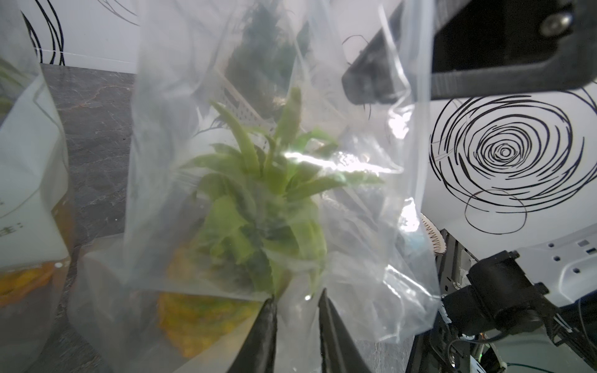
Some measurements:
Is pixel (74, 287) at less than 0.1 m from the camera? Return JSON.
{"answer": false}

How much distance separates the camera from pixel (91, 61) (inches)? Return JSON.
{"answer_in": 16.7}

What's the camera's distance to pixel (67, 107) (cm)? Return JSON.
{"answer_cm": 31.9}

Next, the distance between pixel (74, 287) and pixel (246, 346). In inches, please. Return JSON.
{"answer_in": 9.1}

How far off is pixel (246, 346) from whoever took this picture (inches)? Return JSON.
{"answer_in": 2.6}

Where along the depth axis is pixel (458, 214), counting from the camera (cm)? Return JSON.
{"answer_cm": 60.3}

